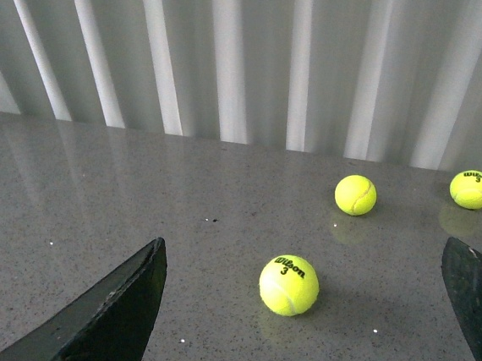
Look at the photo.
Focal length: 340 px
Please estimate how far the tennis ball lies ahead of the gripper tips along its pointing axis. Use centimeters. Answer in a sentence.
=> The along-axis distance from the fingertips to the tennis ball works out to 17.7 cm.
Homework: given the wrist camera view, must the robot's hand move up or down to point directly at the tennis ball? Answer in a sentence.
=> In my own camera frame, to point at the tennis ball I have to go down.
